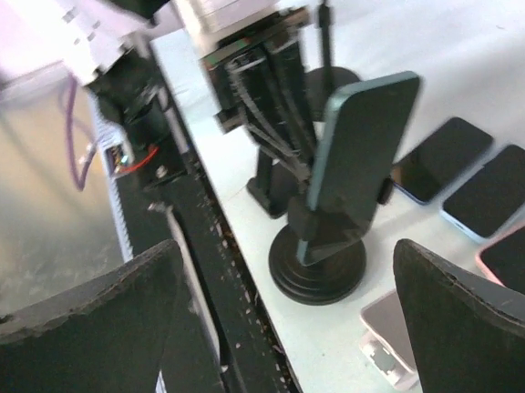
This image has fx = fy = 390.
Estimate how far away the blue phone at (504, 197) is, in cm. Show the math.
Real span ≈ 7.0 cm
Edge pixels: (479, 170), (518, 213)
Apparent span = √((518 - 479)² + (213 - 170)²) = 58 px
Distance = focal length × real span / apparent span = 390 × 7.0 / 58 = 47.1 cm
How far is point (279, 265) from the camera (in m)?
0.457
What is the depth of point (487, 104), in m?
0.571
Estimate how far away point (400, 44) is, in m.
0.665
